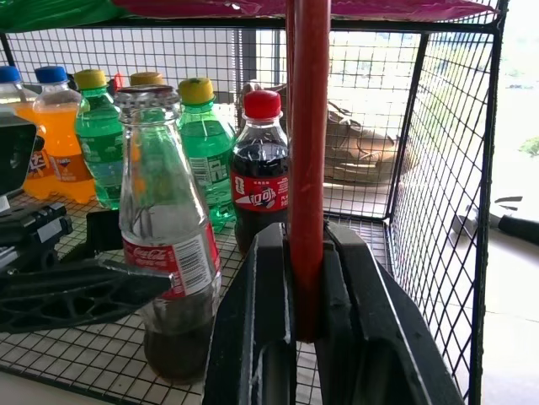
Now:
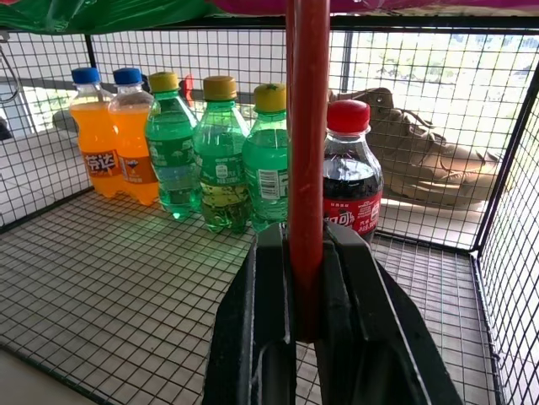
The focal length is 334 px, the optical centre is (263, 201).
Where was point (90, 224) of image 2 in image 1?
hidden
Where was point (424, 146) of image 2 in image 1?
[342, 131]
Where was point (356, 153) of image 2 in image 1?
[272, 136]
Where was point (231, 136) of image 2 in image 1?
hidden
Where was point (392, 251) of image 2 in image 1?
hidden
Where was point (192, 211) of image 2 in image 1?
hidden
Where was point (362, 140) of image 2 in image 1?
[276, 125]
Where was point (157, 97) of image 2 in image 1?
[84, 94]
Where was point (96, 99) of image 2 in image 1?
[18, 99]
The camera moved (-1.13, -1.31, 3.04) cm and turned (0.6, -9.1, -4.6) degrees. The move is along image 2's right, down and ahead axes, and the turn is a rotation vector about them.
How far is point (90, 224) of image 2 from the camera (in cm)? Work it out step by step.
Same point in image 1: hidden, so can't triangulate
Estimated depth ≈ 38.2 cm
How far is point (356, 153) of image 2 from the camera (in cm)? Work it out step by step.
Same point in image 1: (272, 136)
Lens distortion: small
Corrected for the turn = (272, 136) rotated by (-0.6, 9.1, 4.6) degrees = (331, 142)
Parallax in x = 331 − 356 = -25 px
Pixels from centre = 331 − 263 = 68 px
Depth = (focal length × move right − pixels from centre × move ahead) / parallax = (334 × (-1.13) − 68 × 3.04) / (-25) = (-377.42 − 206.72) / (-25) = -584.14 / (-25) = 23.4 cm
